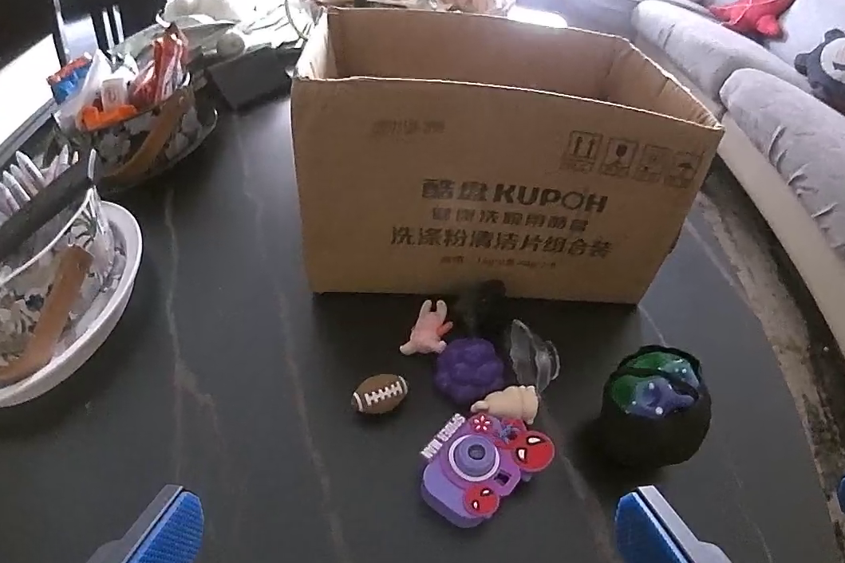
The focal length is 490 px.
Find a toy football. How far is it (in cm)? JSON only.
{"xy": [381, 393], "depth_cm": 26.0}
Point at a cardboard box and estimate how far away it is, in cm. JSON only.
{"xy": [460, 148], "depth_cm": 23.2}
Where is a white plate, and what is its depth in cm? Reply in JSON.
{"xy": [101, 317], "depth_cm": 28.0}
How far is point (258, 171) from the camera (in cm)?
42.0
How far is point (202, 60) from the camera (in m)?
0.509
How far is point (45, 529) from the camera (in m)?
0.215
